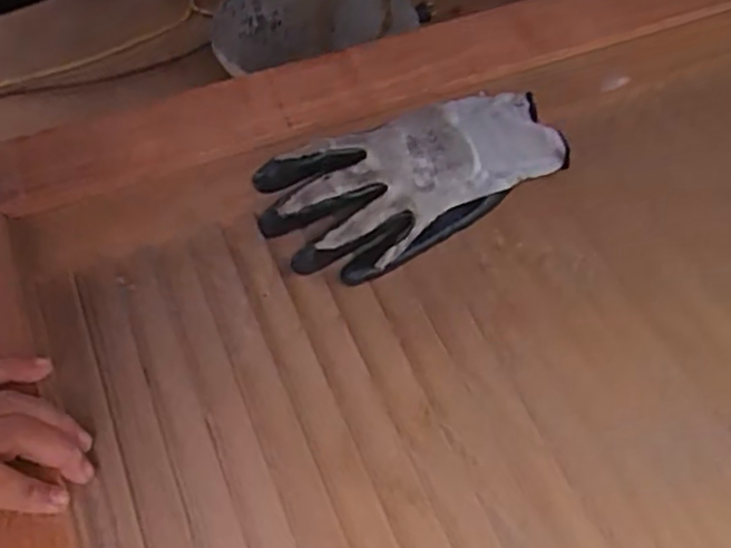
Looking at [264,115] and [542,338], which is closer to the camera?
[542,338]

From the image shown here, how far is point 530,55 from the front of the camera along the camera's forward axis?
1.872 ft

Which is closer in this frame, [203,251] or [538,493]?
[538,493]

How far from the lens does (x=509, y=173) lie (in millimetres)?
534

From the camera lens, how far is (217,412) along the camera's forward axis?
1.509 ft

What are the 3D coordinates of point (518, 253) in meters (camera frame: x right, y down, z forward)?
(0.101, -0.014, 0.517)

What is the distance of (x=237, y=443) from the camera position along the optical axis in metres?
0.447

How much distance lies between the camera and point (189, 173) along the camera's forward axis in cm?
53.6

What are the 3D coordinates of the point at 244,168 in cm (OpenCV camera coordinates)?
(-8.5, -7.4, 53.6)

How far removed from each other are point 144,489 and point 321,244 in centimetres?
18.0

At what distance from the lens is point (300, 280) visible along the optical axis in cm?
50.4

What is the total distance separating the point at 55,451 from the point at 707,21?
53.7 cm

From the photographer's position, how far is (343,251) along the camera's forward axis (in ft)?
1.628

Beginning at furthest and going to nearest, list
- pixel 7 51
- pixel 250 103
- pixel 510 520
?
1. pixel 7 51
2. pixel 250 103
3. pixel 510 520

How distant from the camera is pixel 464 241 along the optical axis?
51.7 centimetres

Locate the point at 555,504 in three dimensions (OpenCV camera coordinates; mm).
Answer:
(105, 127, 431)

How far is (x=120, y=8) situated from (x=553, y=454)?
116.8 centimetres

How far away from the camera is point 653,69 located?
0.582 meters

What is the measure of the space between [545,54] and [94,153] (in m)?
0.333

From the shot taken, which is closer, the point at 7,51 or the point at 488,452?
the point at 488,452

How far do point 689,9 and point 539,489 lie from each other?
0.380m

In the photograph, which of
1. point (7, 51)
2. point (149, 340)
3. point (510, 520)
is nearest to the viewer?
point (510, 520)

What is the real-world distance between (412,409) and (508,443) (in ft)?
0.193
